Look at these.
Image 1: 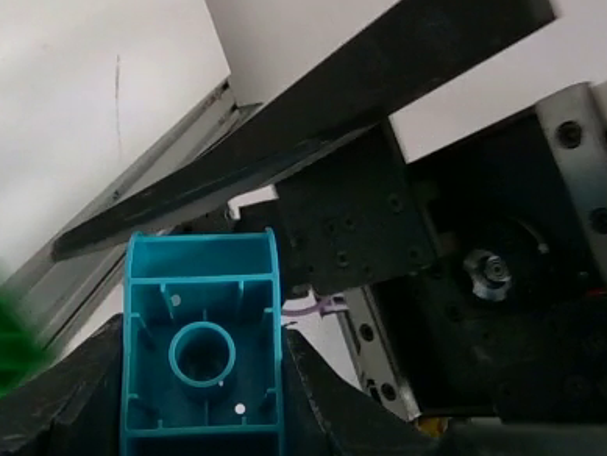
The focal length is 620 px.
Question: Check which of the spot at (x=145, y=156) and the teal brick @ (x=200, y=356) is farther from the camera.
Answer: That's the spot at (x=145, y=156).

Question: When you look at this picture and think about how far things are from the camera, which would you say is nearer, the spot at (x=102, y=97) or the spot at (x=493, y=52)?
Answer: The spot at (x=493, y=52) is in front.

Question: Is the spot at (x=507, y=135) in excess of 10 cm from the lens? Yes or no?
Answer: Yes.

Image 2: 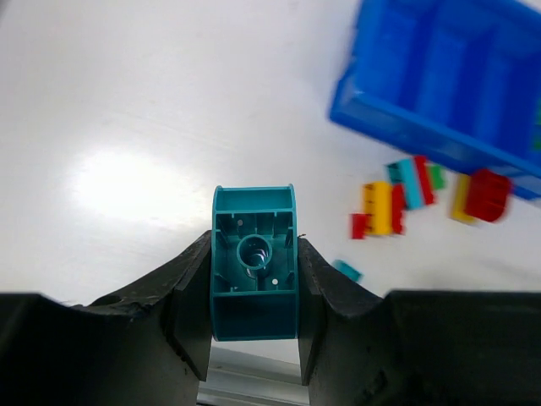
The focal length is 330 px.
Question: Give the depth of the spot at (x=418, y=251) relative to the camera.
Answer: It's roughly 43.6 cm from the lens.

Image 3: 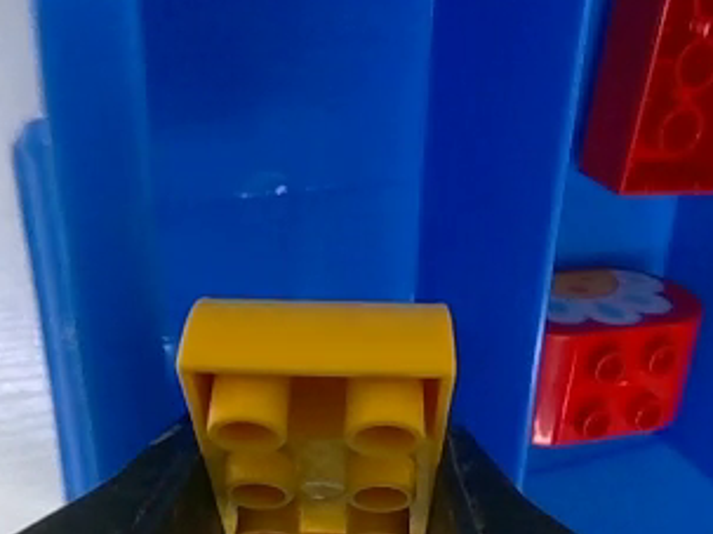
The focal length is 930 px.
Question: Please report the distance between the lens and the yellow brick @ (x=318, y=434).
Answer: Maybe 11.8 cm.

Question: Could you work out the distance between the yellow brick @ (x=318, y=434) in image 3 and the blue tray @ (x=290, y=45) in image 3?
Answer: Roughly 11.2 cm in a straight line.

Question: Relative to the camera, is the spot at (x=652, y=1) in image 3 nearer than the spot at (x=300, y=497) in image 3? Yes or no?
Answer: No.

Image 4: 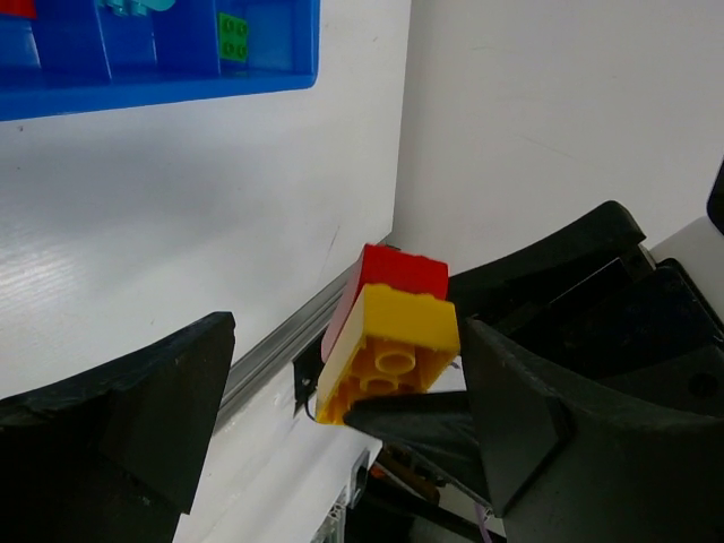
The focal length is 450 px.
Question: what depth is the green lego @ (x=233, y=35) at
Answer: The green lego @ (x=233, y=35) sits about 34.9 cm away.

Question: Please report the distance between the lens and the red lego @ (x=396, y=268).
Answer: Its depth is about 15.8 cm.

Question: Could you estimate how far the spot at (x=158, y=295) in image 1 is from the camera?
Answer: It's about 13.0 cm away.

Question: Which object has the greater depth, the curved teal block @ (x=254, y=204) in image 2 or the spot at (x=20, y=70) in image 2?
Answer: Looks like the spot at (x=20, y=70) in image 2.

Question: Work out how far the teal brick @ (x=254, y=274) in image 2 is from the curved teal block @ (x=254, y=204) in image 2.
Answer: 3.0 cm

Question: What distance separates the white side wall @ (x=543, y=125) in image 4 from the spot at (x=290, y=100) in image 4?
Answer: 43.5 cm or so.

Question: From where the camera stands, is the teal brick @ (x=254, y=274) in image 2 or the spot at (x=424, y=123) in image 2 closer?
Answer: Going with the teal brick @ (x=254, y=274) in image 2.

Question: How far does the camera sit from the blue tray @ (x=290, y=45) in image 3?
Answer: Its depth is about 20.5 cm.

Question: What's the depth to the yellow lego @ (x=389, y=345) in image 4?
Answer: It's 14.1 cm away.

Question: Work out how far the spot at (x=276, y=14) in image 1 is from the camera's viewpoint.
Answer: I'd estimate 74.7 cm.

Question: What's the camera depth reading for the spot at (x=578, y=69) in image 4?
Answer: 65.1 cm, roughly.

